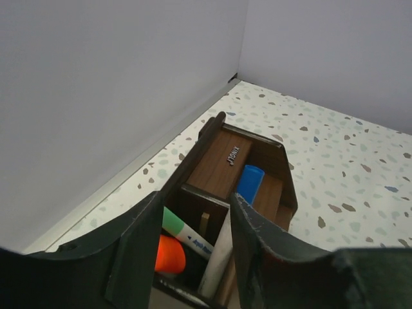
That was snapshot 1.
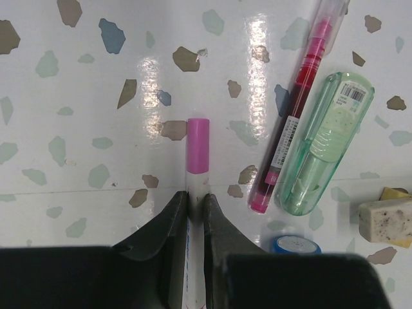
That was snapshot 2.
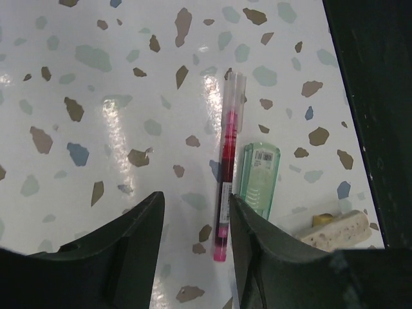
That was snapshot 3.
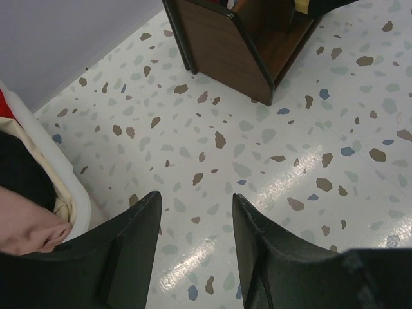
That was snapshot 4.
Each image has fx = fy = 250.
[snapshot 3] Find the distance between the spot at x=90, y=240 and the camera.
7.9 cm.
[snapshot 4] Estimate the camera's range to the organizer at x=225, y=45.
26.8 cm.
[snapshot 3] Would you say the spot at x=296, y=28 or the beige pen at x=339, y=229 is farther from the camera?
The spot at x=296, y=28.
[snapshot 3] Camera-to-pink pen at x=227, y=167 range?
18.7 cm.
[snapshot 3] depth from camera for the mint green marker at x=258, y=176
18.4 cm.
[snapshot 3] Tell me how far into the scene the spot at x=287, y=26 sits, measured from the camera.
20.7 cm.
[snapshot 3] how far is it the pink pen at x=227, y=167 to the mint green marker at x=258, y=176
2.4 cm.
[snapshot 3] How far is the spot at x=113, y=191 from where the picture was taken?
18.1 cm.
